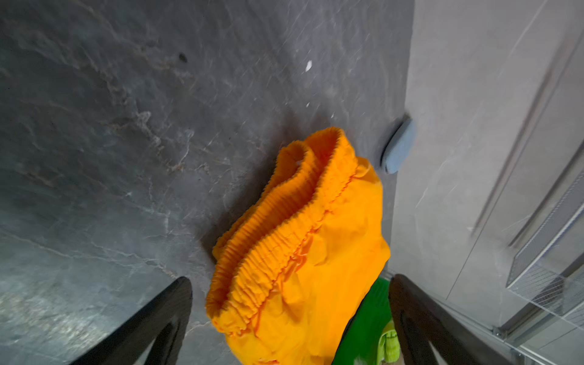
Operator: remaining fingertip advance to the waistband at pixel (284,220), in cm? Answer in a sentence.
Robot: Projected onto the approach axis, the distance from the fingertips to the waistband at pixel (284,220) comes to 6.5 centimetres.
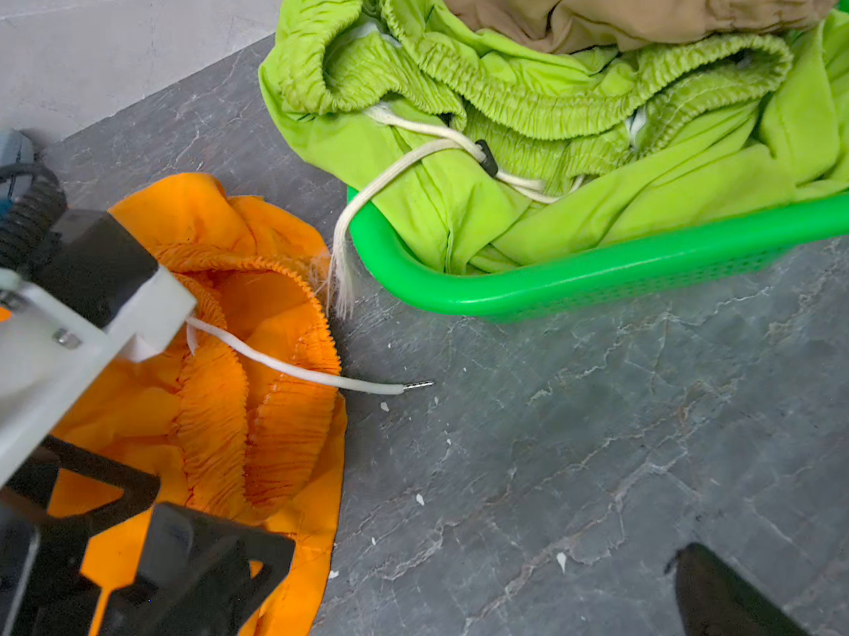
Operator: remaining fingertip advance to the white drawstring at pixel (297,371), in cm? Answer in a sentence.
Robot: Projected onto the approach axis, the distance from the fingertips to the white drawstring at pixel (297,371) comes to 15.3 centimetres.
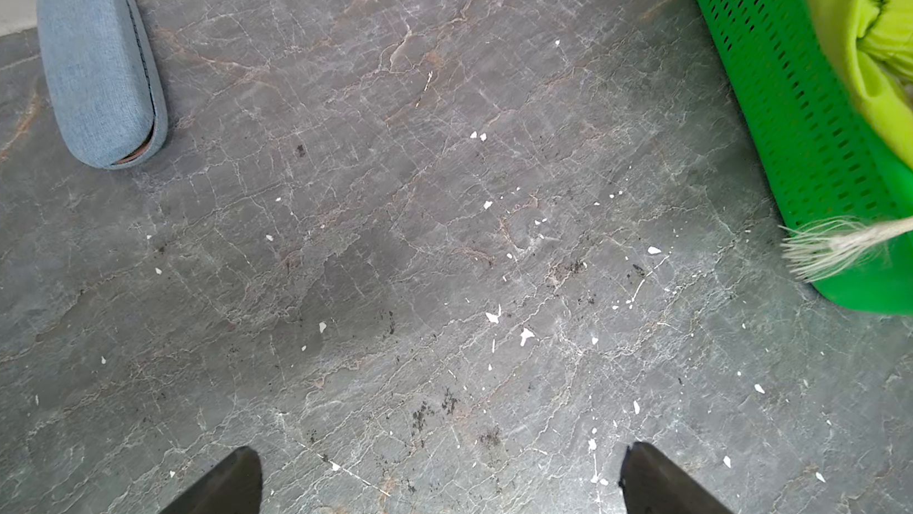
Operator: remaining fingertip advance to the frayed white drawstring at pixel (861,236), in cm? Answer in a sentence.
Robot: Projected onto the approach axis, the distance from the fingertips to the frayed white drawstring at pixel (861,236) comes to 12.0 centimetres.
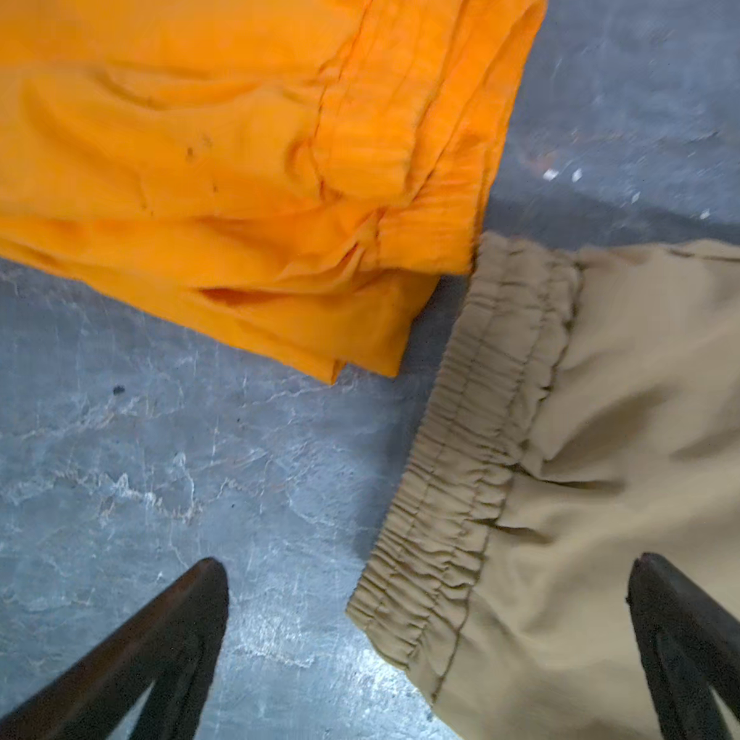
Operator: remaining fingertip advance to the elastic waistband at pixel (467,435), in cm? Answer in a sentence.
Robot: Projected onto the approach axis, the distance from the fingertips to the elastic waistband at pixel (467,435) comes to 7.2 centimetres.
